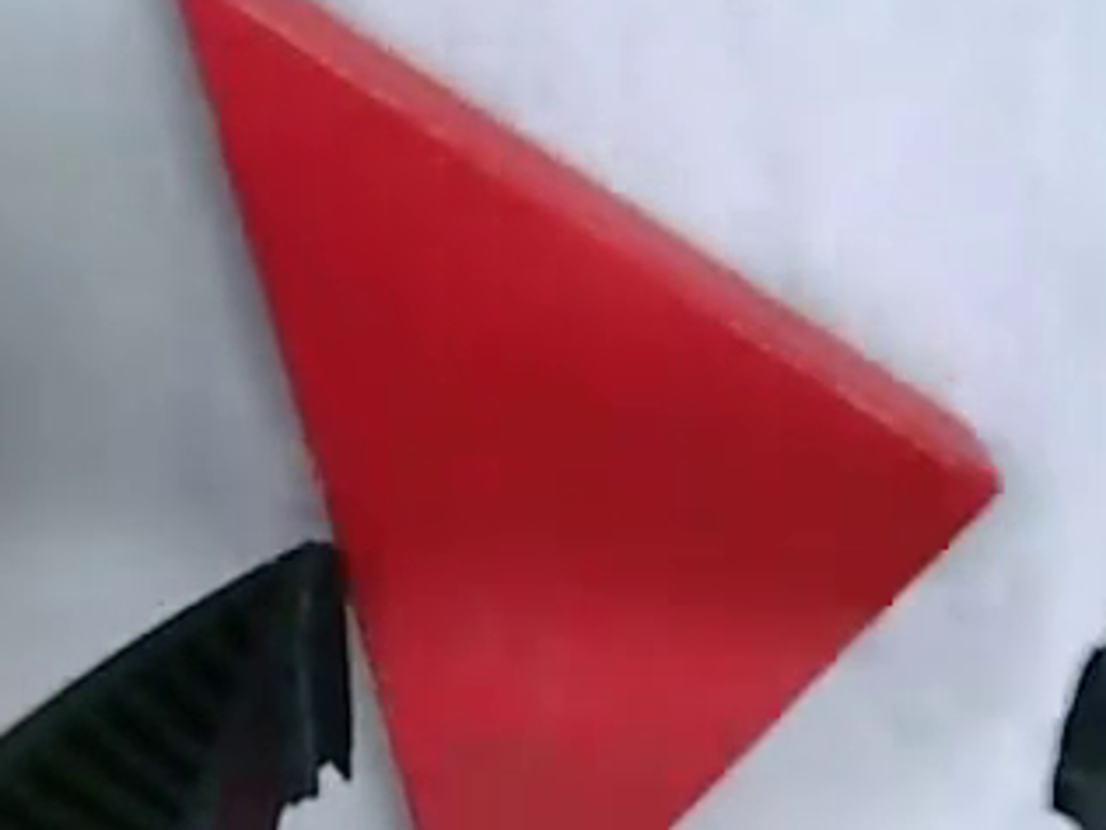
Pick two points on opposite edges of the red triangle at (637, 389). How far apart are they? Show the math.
Physical size ~ 4.0 cm
Opposite edges: (320, 480), (831, 334)
Size in pixels = sqrt((831 - 320)**2 + (480 - 334)**2) = 531 px
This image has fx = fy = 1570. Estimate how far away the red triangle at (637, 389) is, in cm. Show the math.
Distance = focal length * physical size / size in pixels = 1570 * 4.0 / 531 = 11.8 cm
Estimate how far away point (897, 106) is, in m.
0.11
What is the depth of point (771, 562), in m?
0.12
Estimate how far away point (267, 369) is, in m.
0.12
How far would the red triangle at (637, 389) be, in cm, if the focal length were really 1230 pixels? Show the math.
Distance = focal length * physical size / size in pixels = 1230 * 4.0 / 531 = 9.3 cm
